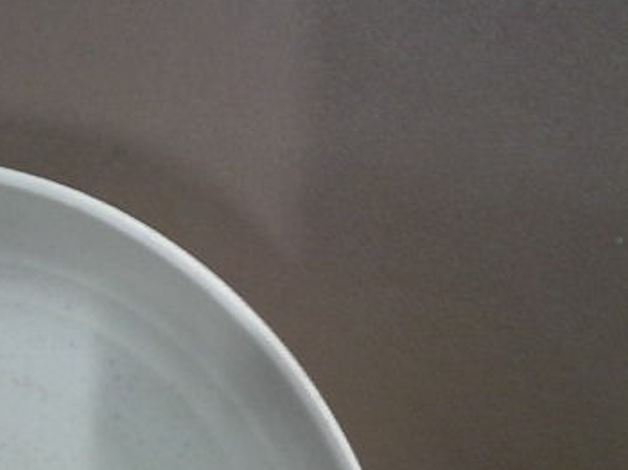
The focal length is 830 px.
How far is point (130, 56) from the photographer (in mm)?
176

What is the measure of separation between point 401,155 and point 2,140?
3.41 inches

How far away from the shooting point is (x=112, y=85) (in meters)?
0.176

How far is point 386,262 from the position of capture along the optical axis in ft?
0.555

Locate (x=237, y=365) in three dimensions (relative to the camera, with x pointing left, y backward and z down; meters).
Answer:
(0.015, -0.161, 0.025)

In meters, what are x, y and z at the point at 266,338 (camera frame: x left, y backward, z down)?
(0.009, -0.158, 0.020)

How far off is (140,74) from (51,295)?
50mm

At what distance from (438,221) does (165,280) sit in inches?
2.20

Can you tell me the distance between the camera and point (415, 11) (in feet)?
0.554

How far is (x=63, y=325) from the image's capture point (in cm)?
17.0

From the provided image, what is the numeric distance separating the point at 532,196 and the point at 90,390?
0.098 metres

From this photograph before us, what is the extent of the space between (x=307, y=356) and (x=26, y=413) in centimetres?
6.1

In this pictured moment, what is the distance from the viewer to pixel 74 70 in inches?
6.97

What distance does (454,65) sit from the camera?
6.60 inches

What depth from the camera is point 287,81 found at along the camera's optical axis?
0.172 m

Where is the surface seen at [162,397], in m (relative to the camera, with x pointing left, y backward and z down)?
(0.031, -0.167, 0.033)

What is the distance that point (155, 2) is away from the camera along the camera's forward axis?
6.89 inches

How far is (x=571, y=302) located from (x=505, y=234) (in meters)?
0.018
